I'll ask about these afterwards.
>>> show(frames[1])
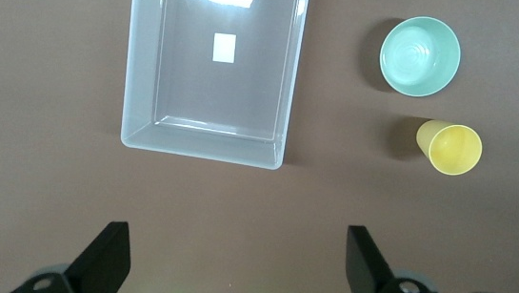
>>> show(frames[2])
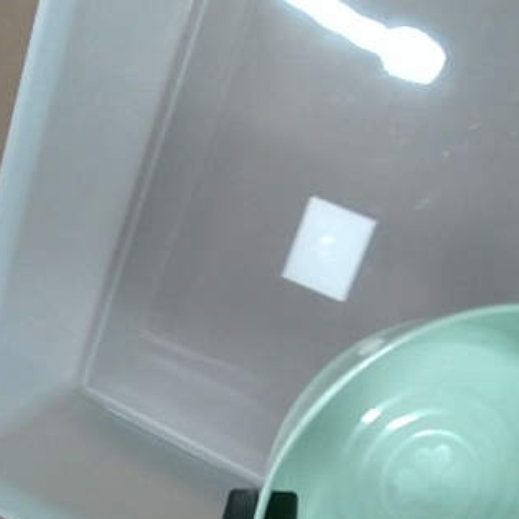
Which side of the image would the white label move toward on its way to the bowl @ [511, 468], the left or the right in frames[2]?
right
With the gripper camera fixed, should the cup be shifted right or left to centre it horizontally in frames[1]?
left
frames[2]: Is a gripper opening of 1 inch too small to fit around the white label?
Yes.
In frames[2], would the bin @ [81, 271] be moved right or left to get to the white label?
right
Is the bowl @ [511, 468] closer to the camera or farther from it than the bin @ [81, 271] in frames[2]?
closer
